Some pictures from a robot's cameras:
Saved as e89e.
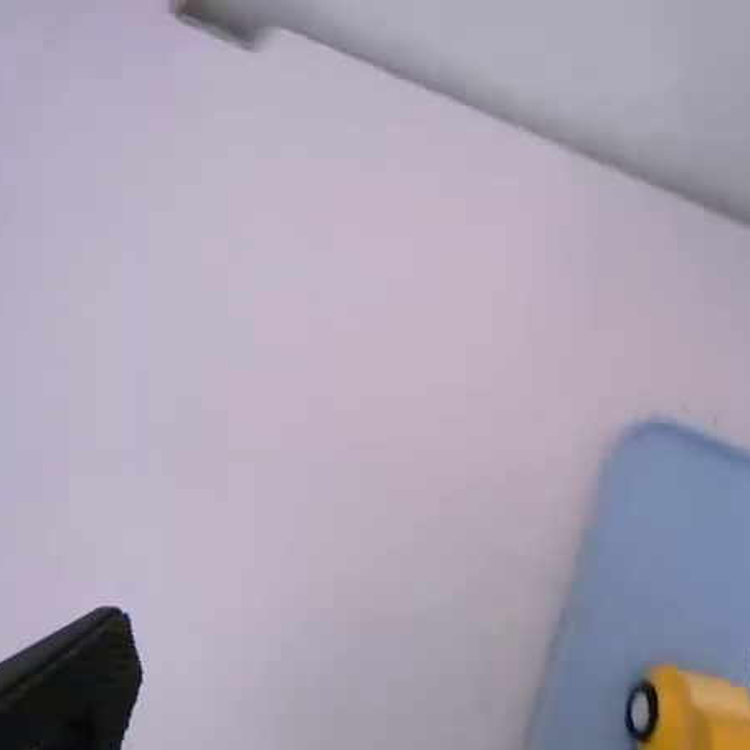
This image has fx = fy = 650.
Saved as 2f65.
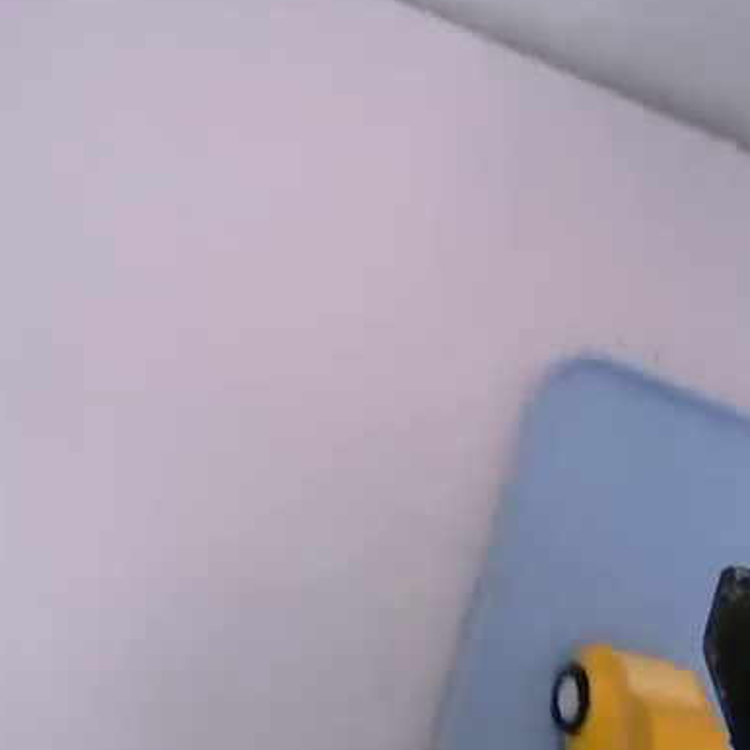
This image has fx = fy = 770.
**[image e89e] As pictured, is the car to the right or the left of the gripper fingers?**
right

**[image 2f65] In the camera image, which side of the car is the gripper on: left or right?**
left

